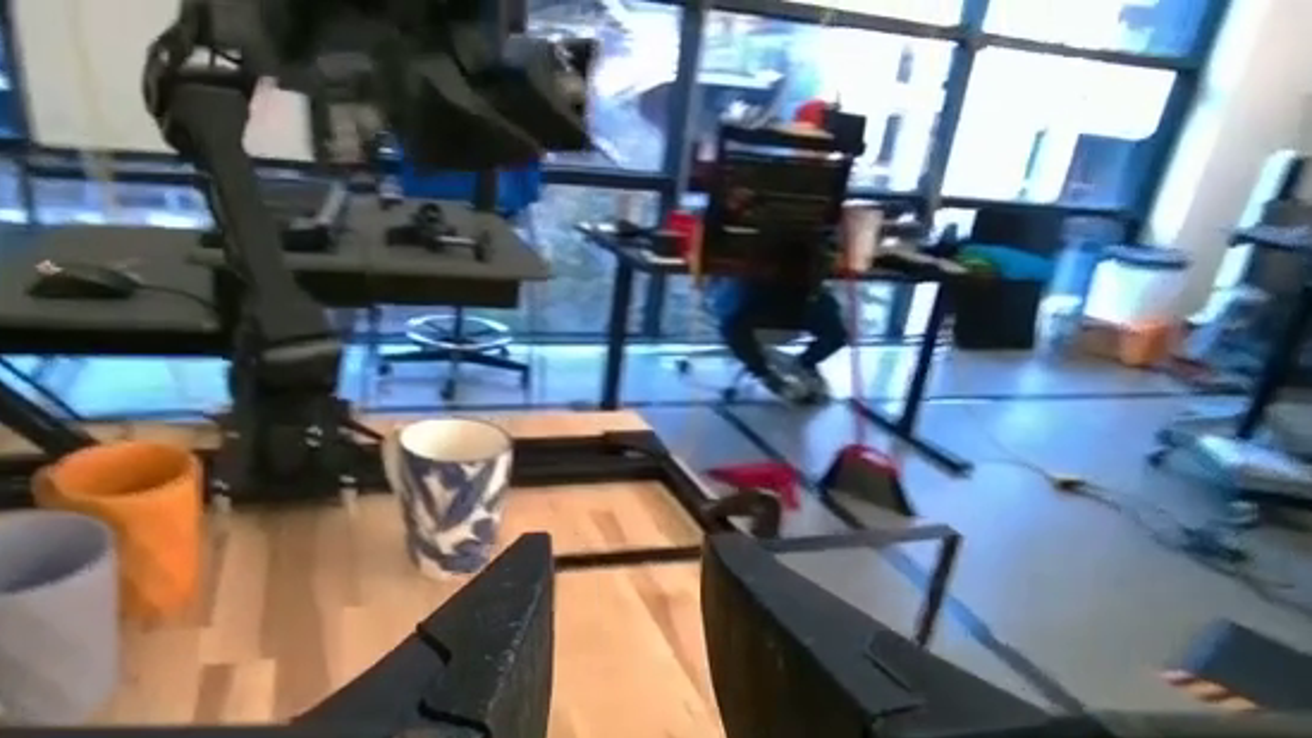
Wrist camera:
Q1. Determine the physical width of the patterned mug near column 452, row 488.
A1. 8.1 cm

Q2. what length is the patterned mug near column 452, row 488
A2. 12.5 cm

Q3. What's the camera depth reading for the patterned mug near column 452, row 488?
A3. 56.0 cm

